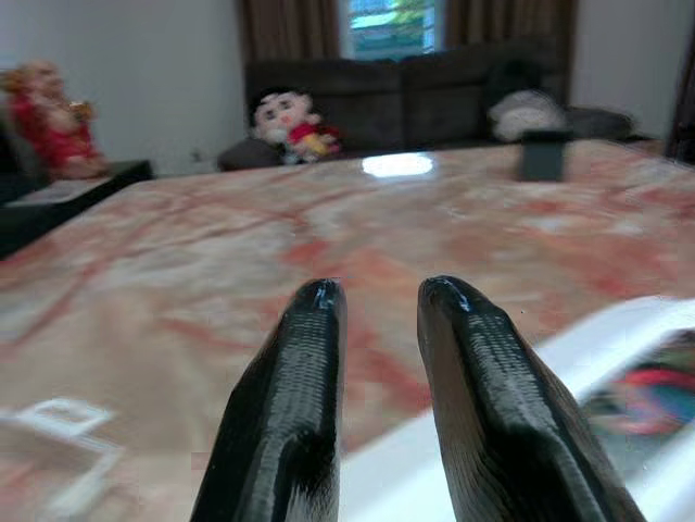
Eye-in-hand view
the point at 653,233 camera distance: 16.8 inches
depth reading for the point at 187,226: 22.5 inches
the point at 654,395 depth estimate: 7.8 inches
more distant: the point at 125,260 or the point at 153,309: the point at 125,260
